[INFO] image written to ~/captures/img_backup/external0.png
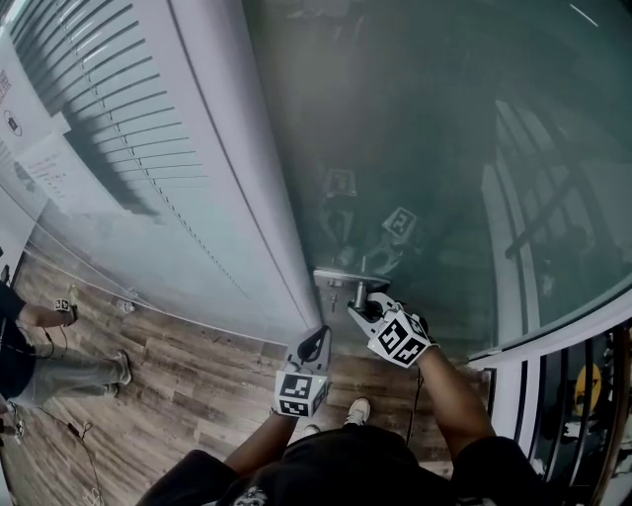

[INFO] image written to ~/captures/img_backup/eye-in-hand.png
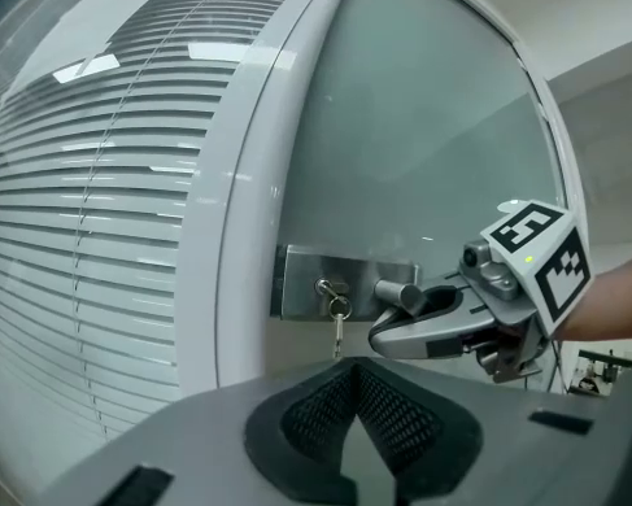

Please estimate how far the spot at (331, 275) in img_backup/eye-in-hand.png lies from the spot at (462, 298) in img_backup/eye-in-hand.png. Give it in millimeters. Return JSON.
{"answer_mm": 120}

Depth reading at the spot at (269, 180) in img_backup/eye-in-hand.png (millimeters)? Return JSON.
{"answer_mm": 161}

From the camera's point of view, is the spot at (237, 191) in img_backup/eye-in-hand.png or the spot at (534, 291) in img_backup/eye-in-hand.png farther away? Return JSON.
{"answer": "spot at (237, 191) in img_backup/eye-in-hand.png"}

